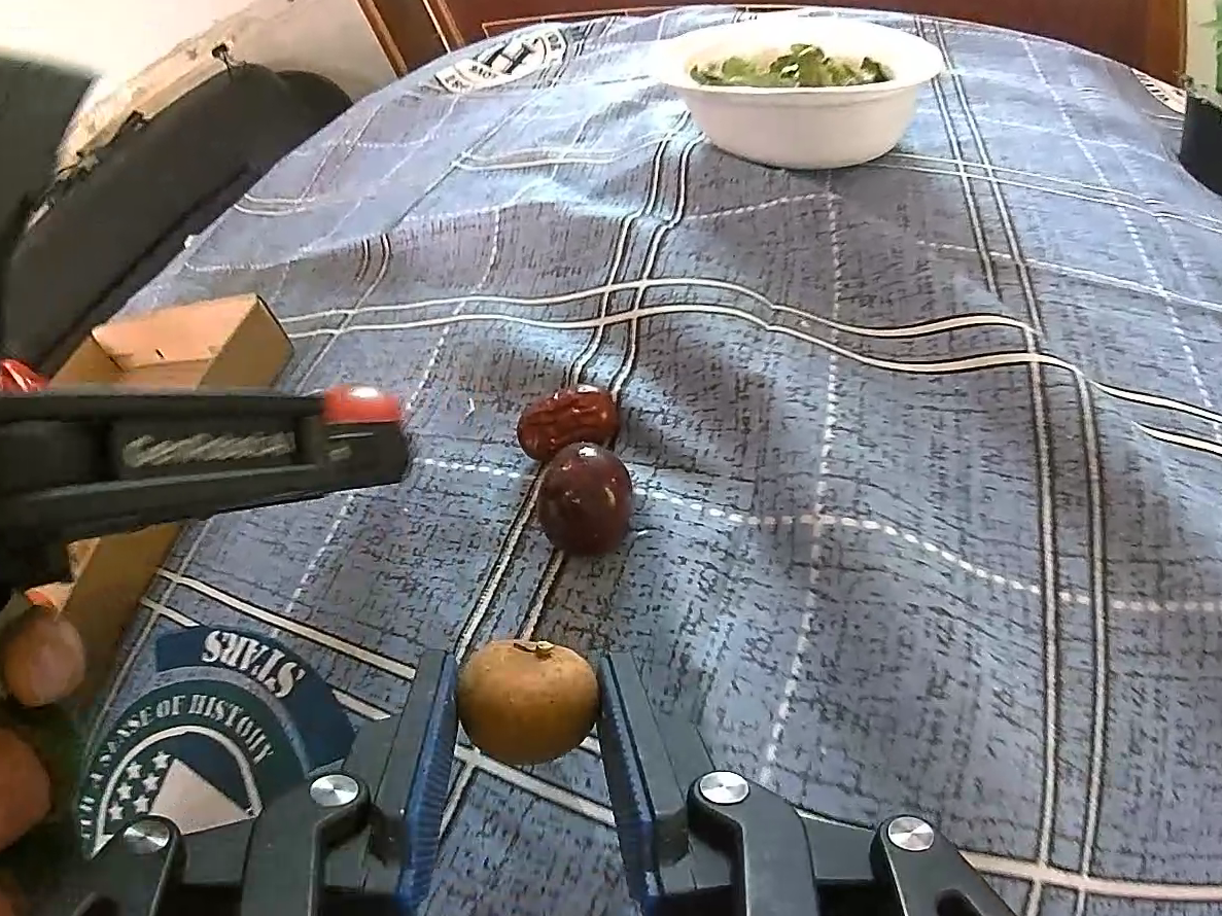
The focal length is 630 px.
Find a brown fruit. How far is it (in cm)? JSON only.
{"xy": [525, 692], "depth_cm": 10.9}
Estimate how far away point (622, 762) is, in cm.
8.9
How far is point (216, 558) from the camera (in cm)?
22.6
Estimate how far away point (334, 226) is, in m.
0.387
